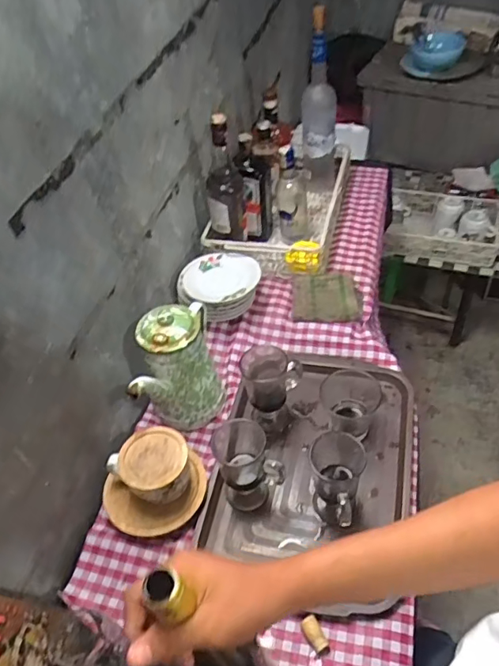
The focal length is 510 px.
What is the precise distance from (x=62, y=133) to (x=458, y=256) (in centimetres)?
130.2

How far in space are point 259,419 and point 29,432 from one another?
1.217 ft

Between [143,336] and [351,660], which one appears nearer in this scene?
[351,660]

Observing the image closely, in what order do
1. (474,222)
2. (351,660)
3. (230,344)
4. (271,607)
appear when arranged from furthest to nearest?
(474,222), (230,344), (351,660), (271,607)

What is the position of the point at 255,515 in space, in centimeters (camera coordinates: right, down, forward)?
(0.9, 29.2, 78.7)

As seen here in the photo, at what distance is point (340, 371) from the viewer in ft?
2.960

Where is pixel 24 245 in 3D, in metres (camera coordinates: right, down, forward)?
(-0.255, -0.097, 0.597)

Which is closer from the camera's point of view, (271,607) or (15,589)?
(271,607)

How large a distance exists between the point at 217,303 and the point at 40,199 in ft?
1.265

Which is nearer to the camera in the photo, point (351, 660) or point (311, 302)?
point (351, 660)

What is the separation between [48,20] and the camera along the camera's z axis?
60.2 centimetres

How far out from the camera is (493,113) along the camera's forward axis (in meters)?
1.792

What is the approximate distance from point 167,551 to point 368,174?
990mm

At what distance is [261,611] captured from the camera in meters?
0.347

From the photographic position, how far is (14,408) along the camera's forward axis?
2.011 feet

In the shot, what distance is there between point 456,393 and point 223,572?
1608 mm

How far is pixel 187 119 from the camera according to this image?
3.214 ft

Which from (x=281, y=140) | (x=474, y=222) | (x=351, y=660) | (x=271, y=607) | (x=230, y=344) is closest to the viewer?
(x=271, y=607)

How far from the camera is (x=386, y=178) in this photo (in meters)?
1.264

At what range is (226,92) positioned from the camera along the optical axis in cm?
116.8

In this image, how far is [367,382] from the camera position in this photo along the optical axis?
89.8cm

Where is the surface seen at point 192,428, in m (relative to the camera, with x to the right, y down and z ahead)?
(-0.099, 0.167, 0.880)

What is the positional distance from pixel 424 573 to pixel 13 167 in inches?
22.12
